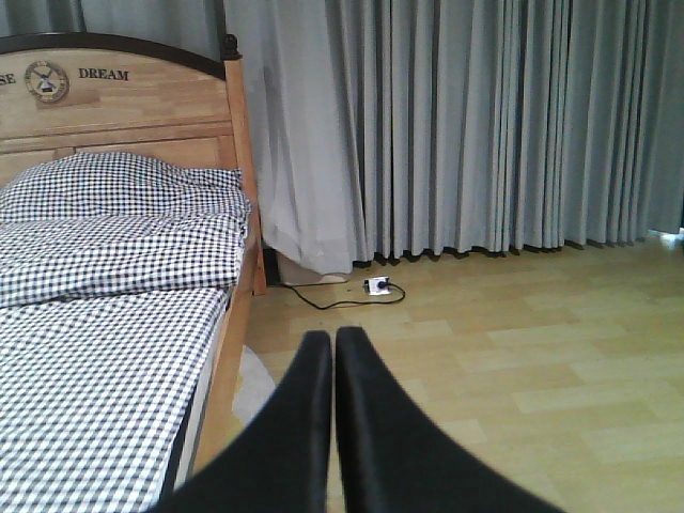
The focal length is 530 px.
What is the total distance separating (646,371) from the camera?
1.746 m

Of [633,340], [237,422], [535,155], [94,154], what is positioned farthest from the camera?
[535,155]

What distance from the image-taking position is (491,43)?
8.020 ft

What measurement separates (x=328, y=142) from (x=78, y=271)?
1286 mm

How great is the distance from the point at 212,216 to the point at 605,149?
6.433ft

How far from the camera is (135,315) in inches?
48.83

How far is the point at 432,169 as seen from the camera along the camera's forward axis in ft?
8.470

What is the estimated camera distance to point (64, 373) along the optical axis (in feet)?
3.371

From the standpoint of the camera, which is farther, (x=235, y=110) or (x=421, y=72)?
(x=421, y=72)

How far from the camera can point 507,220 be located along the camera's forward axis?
2410 millimetres

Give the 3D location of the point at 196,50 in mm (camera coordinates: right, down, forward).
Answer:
(-572, -777, 2252)

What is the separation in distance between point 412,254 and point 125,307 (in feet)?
4.916

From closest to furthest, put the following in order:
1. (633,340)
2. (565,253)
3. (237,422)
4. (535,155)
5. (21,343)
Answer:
(21,343) < (237,422) < (633,340) < (535,155) < (565,253)

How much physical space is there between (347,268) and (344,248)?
99mm

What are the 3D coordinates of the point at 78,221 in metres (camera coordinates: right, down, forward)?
(-0.801, -0.041, 1.692)

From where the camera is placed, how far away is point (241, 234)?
5.569 feet

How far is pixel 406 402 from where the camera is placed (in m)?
0.091

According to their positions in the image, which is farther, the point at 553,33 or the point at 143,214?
the point at 553,33

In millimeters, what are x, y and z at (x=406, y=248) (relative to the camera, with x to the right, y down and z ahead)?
(346, 64, 2448)

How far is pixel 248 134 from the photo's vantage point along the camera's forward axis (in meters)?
2.229

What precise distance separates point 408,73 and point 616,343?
4.628ft

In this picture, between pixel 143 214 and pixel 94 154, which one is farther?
pixel 94 154

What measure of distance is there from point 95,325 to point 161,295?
175mm
